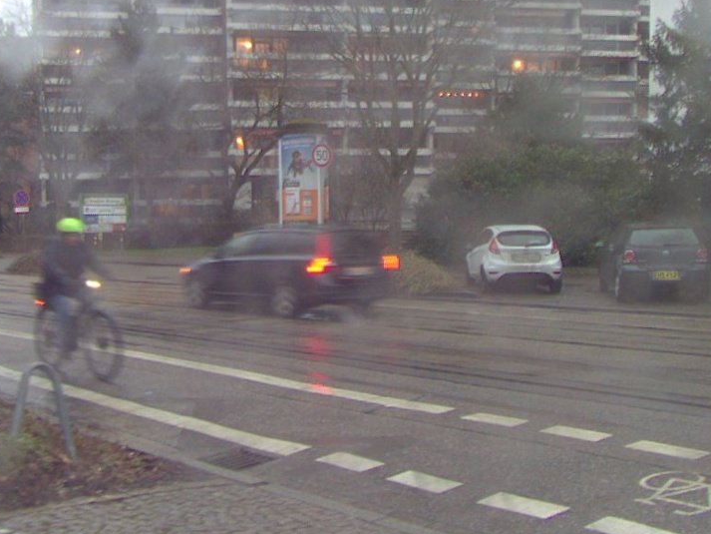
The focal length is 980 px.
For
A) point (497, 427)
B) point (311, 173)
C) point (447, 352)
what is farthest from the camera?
point (311, 173)

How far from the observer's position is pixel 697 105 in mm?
23223

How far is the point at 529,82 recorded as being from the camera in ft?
172

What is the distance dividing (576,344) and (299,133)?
1661 centimetres

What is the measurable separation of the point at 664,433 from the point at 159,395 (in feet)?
14.1

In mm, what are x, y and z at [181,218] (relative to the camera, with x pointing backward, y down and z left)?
(-53467, -2612, 9604)

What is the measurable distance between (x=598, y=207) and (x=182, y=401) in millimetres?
20263

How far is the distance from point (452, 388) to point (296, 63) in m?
16.3

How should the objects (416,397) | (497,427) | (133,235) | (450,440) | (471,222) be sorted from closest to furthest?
(450,440) < (497,427) < (416,397) < (471,222) < (133,235)

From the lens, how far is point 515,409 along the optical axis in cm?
852

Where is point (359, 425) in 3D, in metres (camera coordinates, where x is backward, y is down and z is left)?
(-7.98, 1.22, -0.01)

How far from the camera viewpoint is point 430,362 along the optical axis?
10876 mm

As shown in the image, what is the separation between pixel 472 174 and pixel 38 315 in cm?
2226

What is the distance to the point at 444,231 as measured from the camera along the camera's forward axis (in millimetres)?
30572

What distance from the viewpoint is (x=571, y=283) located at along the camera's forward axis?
74.5 ft

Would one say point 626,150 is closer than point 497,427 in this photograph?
No

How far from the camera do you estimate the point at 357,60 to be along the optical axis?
79.9ft

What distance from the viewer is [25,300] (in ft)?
36.6

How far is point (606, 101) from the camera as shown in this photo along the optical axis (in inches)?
2987

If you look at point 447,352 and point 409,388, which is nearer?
point 409,388

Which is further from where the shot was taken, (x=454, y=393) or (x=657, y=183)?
(x=657, y=183)

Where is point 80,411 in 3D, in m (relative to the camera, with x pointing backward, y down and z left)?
(-8.56, 1.25, 2.47)

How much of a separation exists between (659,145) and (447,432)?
18822 mm
